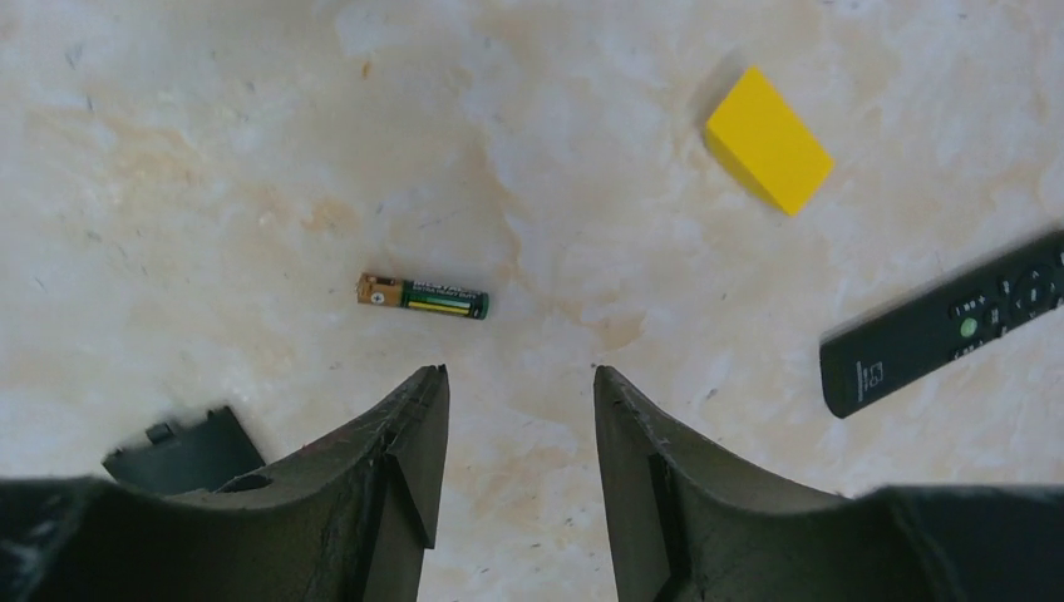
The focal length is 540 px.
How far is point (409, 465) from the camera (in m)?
0.101
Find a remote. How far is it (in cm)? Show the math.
Position in the image: (959, 316)
Endpoints: (931, 289), (964, 356)
Size in pixels = sqrt((964 - 931)^2 + (356 - 289)^2) = 75 px
True size: about 3.7 cm
Depth = focal length * true size / size in pixels = 540 * 3.7 / 75 = 26.6 cm
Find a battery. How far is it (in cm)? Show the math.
Position in the image: (382, 291)
Endpoints: (357, 287), (488, 306)
Size in pixels = sqrt((488 - 357)^2 + (306 - 287)^2) = 132 px
True size: about 4.3 cm
Depth = focal length * true size / size in pixels = 540 * 4.3 / 132 = 17.6 cm
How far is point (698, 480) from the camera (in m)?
0.074
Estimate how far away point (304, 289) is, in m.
0.172
